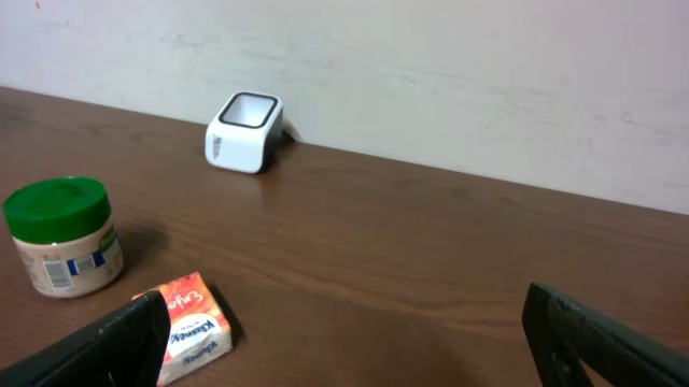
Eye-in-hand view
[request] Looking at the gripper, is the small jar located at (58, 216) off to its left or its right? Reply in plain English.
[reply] Measured against the claw, the small jar located at (58, 216) lies left.
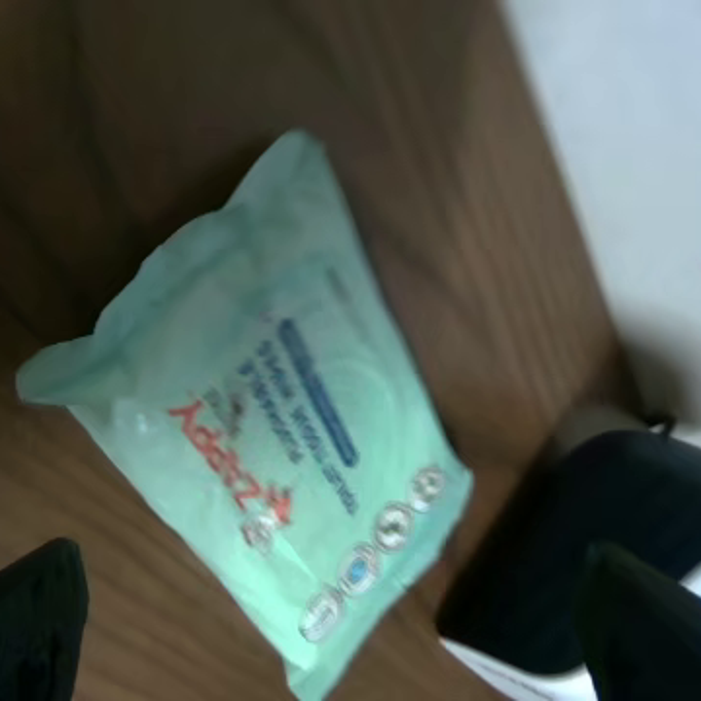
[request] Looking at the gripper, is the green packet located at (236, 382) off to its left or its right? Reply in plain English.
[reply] Measured against the claw, the green packet located at (236, 382) lies left.
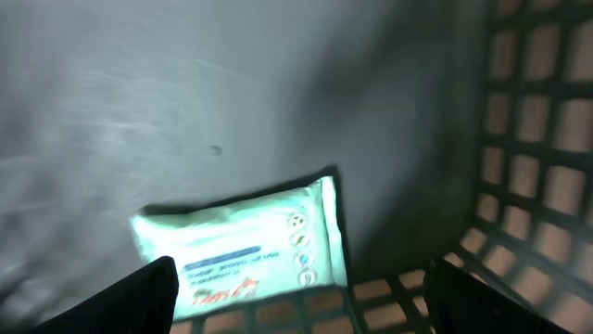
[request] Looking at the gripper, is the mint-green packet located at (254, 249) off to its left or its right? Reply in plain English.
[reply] Measured against the claw, the mint-green packet located at (254, 249) lies left.
